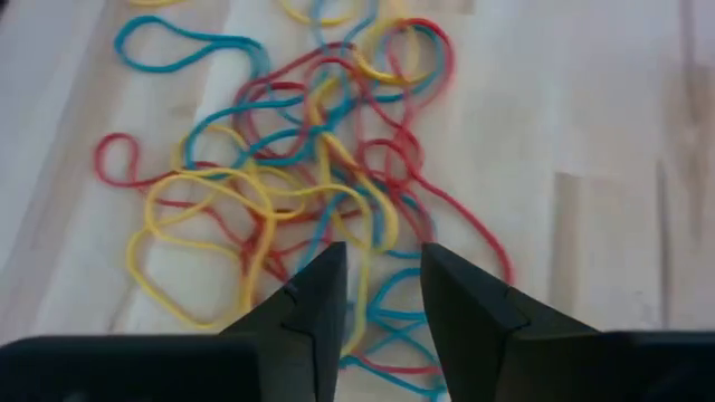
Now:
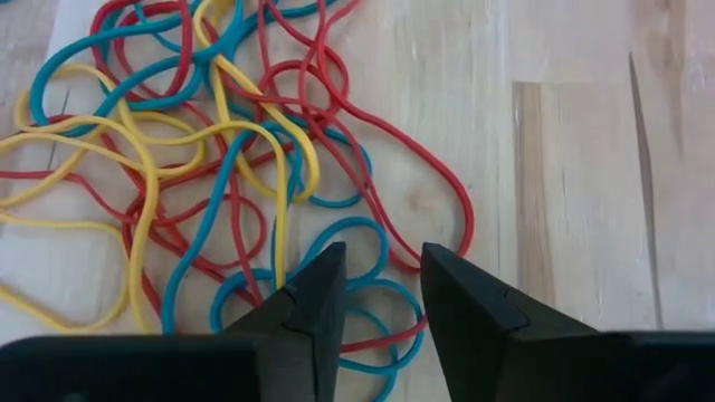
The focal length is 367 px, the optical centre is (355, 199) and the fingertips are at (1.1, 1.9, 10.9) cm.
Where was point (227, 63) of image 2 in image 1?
[332, 137]
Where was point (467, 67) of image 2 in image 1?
[519, 156]
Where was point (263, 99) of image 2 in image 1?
[357, 169]
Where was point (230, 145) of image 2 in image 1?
[329, 201]
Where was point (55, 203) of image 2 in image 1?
[193, 228]
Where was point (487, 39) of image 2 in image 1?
[538, 136]
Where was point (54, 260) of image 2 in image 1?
[187, 271]
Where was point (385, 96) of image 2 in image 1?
[450, 173]
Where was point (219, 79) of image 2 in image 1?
[325, 149]
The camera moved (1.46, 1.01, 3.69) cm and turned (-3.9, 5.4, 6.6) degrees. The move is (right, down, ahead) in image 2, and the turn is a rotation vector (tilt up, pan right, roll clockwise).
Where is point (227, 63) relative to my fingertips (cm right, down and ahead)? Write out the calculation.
In image 1: (332, 137)
Lens distortion: small
With the camera's turn undone = (332, 137) rotated by (3.9, -5.4, -6.6) degrees = (288, 115)
Parallax in x = 288 − 227 = 61 px
Pixels from centre = 288 − 355 = -67 px
Depth = (focal length × move right − pixels from centre × move ahead) / parallax = (367 × 1.46 − (-67) × 3.69) / 61 = (535.82 − (-247.23)) / 61 = 783.05 / 61 = 12.8 cm
Right of the camera = (x − centre x) × depth / focal length = (227 − 355) × 12.8 / 367 = -4.5 cm
Down from the camera = (y − centre y) × depth / focal length = (63 − 199) × 12.8 / 367 = -4.7 cm
Offset = (right, down, depth) − fingertips = (-4.5, -4.7, 12.8) − (1.1, 1.9, 10.9) = (-5.6, -6.6, 1.9) cm
If I closed now, would that point be between the fingertips? no
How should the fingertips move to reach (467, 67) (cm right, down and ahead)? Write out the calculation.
In image 1: (519, 156)
Lens distortion: small
With the camera's turn undone = (519, 156) rotated by (3.9, -5.4, -6.6) degrees = (474, 116)
Parallax in y = 116 − 67 = 49 px
Pixels from centre = 116 − 199 = -83 px
Depth = (focal length × move down − pixels from centre × move ahead) / parallax = (367 × 1.01 − (-83) × 3.69) / 49 = (370.67 − (-306.27)) / 49 = 676.94 / 49 = 13.8 cm
Right of the camera = (x − centre x) × depth / focal length = (467 − 355) × 13.8 / 367 = 4.2 cm
Down from the camera = (y − centre y) × depth / focal length = (67 − 199) × 13.8 / 367 = -5.0 cm
Offset = (right, down, depth) − fingertips = (4.2, -5.0, 13.8) − (1.1, 1.9, 10.9) = (3.1, -6.9, 2.9) cm
If I closed now, would that point be between the fingertips? no
